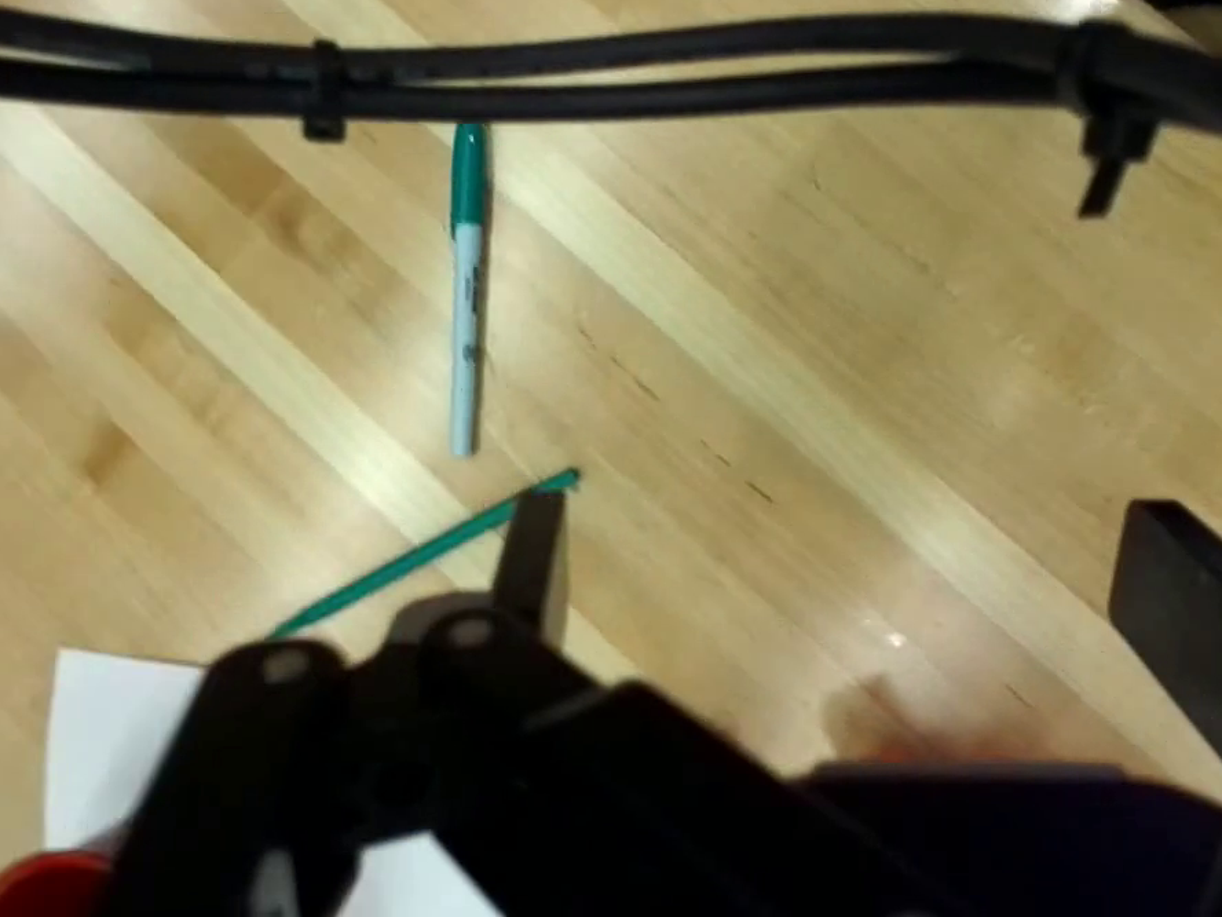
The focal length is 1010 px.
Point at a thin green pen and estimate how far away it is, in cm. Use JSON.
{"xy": [413, 562], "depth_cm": 41.0}
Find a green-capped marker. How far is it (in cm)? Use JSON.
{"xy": [469, 298], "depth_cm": 40.3}
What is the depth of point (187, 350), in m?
0.433
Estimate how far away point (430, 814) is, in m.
0.114
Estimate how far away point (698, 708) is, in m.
0.396
